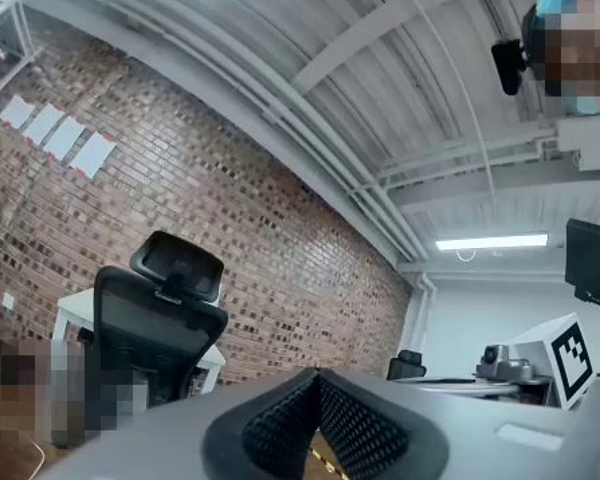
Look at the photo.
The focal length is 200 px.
### Could you estimate how far the spot at pixel column 379, row 374 is from the camera?
256 centimeters

### Find the real distance, not the image one, between the spot at pixel column 191, row 370 and the spot at pixel column 164, row 361.
13 centimeters

### Report the depth value at the spot at pixel column 388, row 330.
273 centimeters

